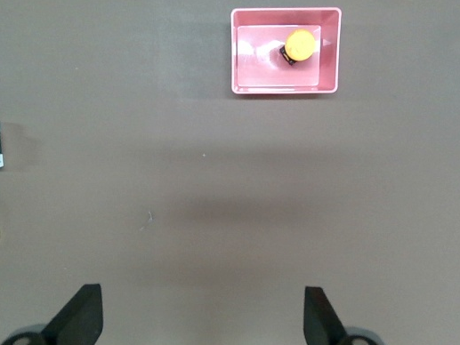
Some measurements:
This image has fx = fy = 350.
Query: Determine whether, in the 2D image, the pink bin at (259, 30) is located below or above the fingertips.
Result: above
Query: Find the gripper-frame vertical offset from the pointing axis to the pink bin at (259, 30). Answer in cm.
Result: 22.7 cm up
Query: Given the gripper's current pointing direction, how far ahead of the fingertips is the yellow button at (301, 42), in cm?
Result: 30.2 cm
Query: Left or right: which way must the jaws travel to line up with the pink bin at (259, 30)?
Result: right
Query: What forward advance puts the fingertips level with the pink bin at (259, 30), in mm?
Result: 381 mm
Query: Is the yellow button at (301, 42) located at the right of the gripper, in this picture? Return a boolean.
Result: true
